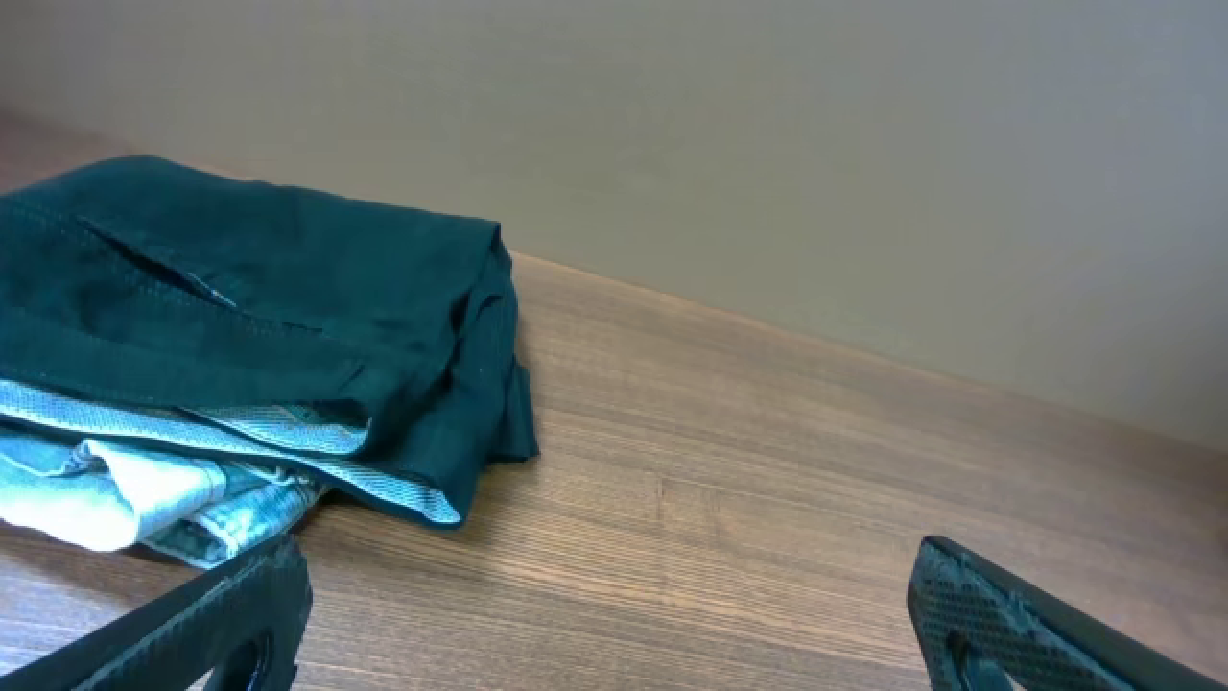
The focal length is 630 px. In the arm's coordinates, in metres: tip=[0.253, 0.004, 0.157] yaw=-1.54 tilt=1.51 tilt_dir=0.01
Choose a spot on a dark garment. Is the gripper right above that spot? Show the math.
Dark garment: pixel (206, 290)
Going straight down, the gripper lands: below the picture
Error right in the picture ≈ -0.177 m
Error up in the picture ≈ 0.215 m
Picture right, in the arm's axes = (cos(yaw), sin(yaw)) = (cos(-1.54), sin(-1.54)) = (0.031, -1.000)
Picture up, in the arm's axes = (-sin(yaw), cos(yaw)) = (1.000, 0.031)
Move = error right * picture right + error up * picture up = -0.177 * (0.031, -1.000) + 0.215 * (1.000, 0.031) = (0.210, 0.184) m
Target = tip + move = (0.253, 0.004) + (0.210, 0.184) = (0.463, 0.188) m
Length of the move = sqrt(0.210^2 + 0.184^2) = 0.279 m
Lined up (within 0.02 m)? 0.279 >= 0.02, so no
